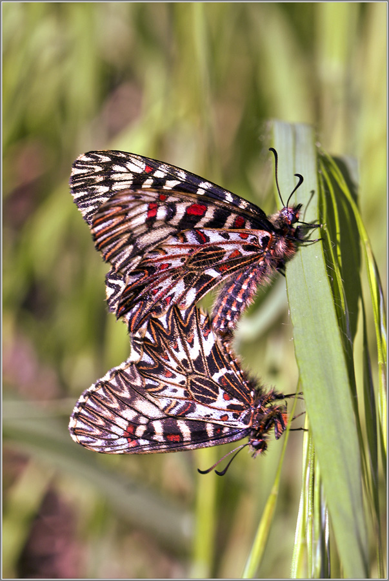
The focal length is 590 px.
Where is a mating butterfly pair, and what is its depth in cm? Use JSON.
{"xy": [162, 312], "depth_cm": 8.1}
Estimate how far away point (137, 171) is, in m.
0.076
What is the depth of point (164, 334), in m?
0.080
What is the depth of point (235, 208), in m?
0.076
